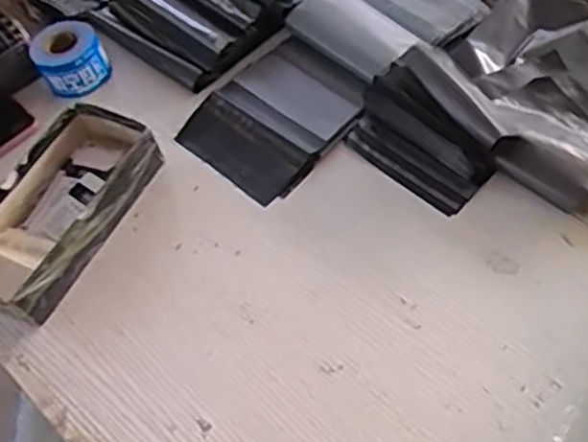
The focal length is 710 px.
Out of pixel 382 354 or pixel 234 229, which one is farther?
pixel 234 229

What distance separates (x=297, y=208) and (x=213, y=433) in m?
0.230

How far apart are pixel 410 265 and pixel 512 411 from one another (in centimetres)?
16.1

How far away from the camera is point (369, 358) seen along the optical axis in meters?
0.640

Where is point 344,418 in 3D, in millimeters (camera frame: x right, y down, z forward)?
(44, 167, 619)

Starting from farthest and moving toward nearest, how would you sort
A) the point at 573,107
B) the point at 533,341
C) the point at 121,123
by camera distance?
the point at 121,123, the point at 573,107, the point at 533,341

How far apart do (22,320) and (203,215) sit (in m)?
0.196

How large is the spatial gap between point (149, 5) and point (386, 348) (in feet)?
1.811

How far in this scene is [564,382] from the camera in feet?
1.960

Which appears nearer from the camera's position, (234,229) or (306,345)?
(306,345)

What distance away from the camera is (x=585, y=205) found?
2.222 feet

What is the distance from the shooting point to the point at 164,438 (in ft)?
2.105

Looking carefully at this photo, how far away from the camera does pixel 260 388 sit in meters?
0.644

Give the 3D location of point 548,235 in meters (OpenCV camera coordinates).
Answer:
(0.247, 0.015, 0.673)

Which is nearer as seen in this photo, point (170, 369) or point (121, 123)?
point (170, 369)

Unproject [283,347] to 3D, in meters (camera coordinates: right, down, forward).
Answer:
(-0.008, 0.114, 0.659)

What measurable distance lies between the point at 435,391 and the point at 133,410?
26.8 cm

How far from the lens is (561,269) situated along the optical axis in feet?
2.145

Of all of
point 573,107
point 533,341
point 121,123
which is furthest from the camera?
point 121,123

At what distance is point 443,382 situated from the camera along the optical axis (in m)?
0.616

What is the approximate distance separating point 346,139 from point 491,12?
0.240 metres

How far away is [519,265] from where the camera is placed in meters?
0.664

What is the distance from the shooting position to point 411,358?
0.632 meters
